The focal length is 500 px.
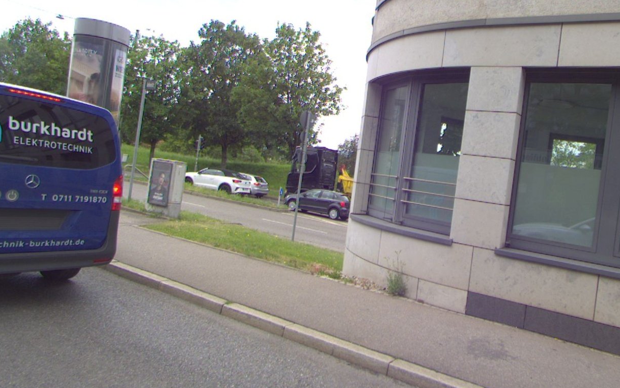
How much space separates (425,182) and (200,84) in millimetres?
37159

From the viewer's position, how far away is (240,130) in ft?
152

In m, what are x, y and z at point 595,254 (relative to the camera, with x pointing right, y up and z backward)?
(2.99, -0.62, -4.92)

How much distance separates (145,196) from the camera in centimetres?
1137

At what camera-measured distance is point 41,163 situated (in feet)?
15.2

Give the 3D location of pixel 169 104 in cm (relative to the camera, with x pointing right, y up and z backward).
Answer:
(-1050, 655, -4004)

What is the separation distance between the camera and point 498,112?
5.42 metres

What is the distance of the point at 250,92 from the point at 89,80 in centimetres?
1996

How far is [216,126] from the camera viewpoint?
137ft

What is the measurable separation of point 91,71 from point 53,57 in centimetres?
3531

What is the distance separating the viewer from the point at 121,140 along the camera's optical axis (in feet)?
17.3

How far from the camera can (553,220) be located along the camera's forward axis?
17.1ft

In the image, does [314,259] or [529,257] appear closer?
[529,257]

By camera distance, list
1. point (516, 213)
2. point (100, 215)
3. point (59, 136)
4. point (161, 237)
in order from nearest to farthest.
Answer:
1. point (59, 136)
2. point (100, 215)
3. point (516, 213)
4. point (161, 237)

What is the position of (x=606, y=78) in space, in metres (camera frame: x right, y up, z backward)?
(3.13, 1.17, -4.89)

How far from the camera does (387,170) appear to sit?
7.79m

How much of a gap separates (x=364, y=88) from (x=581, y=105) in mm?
3533

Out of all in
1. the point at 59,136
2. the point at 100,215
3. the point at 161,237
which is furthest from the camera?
the point at 161,237

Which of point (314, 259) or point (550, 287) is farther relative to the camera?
point (314, 259)

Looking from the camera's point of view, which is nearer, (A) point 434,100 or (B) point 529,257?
(B) point 529,257

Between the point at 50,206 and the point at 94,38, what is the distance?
1200 centimetres

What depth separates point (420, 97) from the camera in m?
6.51

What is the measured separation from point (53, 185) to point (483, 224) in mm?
4241
